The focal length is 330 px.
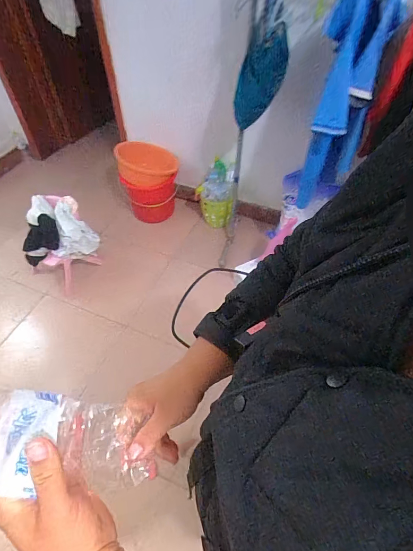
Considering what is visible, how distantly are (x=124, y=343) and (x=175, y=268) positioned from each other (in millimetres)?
595

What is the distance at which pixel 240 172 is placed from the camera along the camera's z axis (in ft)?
5.600

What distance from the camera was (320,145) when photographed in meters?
1.233

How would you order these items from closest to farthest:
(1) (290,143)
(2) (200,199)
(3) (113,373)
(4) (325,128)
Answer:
(4) (325,128), (3) (113,373), (1) (290,143), (2) (200,199)

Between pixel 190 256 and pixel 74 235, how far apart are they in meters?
0.688

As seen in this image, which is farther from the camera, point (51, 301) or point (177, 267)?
point (177, 267)

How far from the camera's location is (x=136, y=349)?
1645mm

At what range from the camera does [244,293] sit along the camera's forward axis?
44.6cm

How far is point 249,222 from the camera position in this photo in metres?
2.143

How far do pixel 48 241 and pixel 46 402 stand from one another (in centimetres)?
152.9

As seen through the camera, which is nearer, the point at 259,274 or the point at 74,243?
the point at 259,274

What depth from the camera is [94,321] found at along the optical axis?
1767 mm

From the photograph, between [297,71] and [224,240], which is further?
[224,240]

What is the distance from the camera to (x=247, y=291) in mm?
448

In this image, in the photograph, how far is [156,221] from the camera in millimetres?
2214

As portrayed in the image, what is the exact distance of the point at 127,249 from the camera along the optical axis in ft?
6.557

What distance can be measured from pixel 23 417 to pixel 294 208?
1767mm

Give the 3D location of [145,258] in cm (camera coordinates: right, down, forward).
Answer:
(-36.1, -9.9, 199.0)

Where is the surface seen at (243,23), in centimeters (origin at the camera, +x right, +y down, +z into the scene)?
(13.8, -94.7, 125.6)

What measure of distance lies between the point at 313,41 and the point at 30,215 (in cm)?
147.9

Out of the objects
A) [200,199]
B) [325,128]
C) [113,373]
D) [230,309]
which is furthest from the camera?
[200,199]

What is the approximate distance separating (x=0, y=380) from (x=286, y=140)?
1.832 m

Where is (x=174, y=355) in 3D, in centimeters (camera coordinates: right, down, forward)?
(-16.0, 40.7, 169.4)
